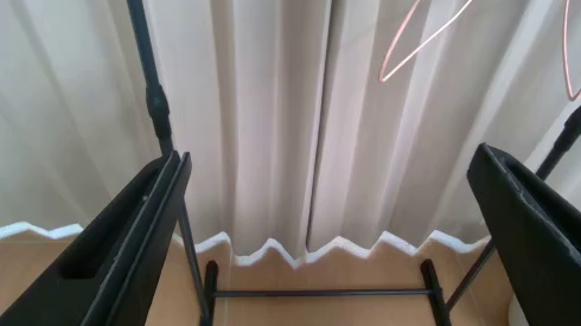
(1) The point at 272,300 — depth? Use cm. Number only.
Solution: 126.3
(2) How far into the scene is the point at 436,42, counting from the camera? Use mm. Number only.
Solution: 847
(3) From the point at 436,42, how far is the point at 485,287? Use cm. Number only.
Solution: 92.1
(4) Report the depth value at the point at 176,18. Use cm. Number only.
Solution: 78.5
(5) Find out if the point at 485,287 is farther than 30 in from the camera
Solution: Yep
